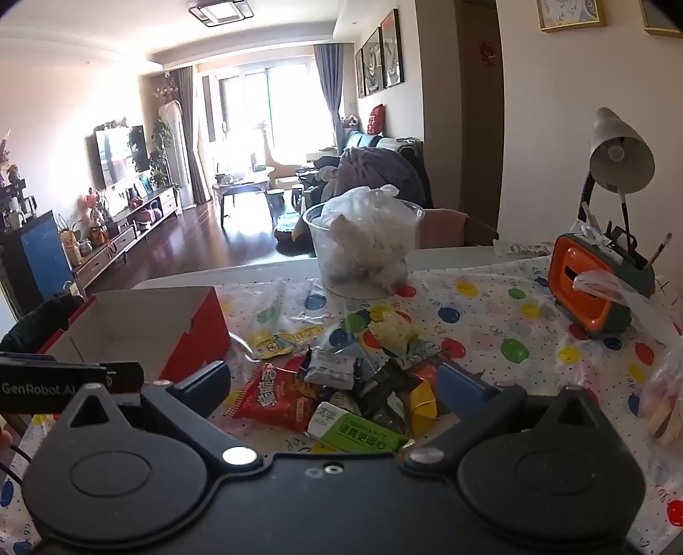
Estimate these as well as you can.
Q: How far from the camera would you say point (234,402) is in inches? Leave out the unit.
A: 14.9
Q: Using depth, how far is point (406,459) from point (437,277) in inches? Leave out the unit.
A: 24.8
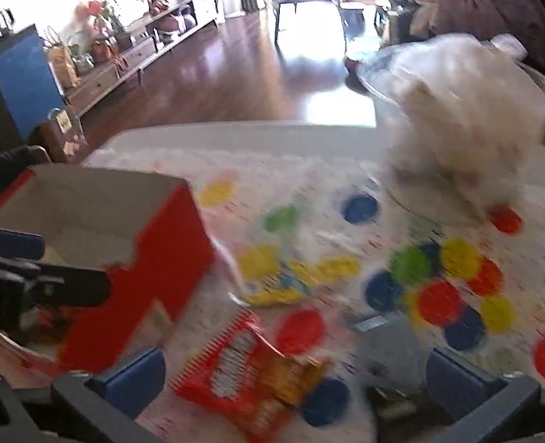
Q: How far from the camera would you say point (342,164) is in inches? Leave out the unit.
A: 21.2
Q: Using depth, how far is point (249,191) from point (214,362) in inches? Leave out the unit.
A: 10.2
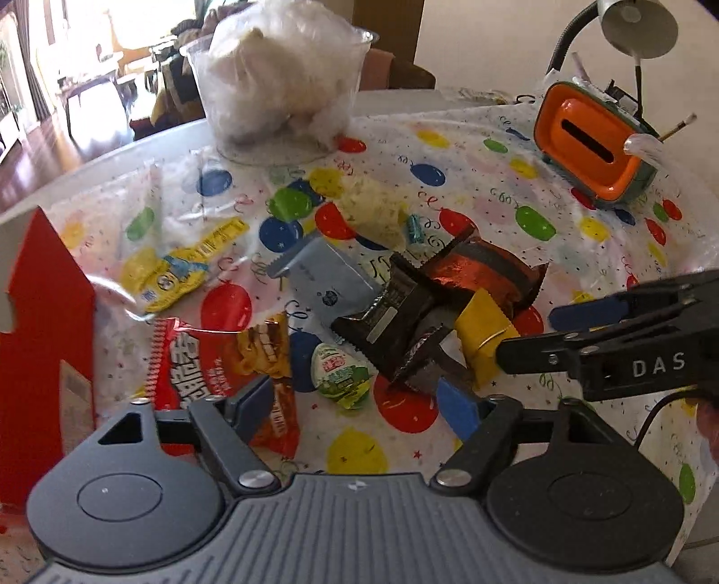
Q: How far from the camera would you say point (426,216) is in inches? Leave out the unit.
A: 13.0
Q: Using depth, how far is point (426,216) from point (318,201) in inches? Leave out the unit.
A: 4.3
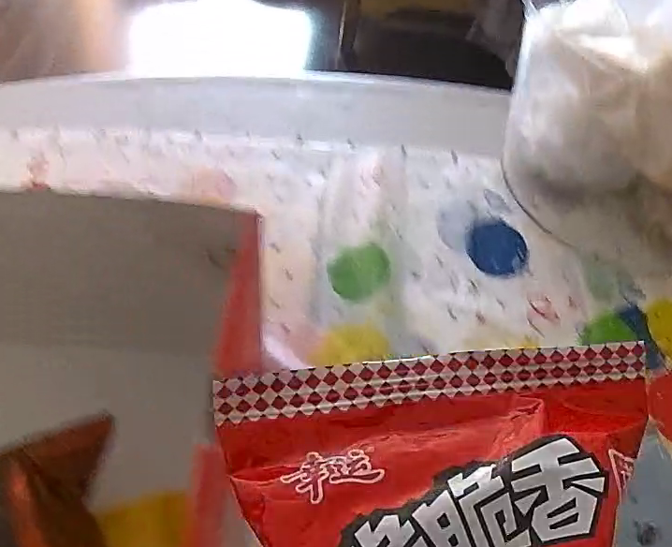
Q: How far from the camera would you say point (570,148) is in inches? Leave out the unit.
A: 17.8
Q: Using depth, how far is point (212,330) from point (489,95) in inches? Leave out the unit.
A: 14.0
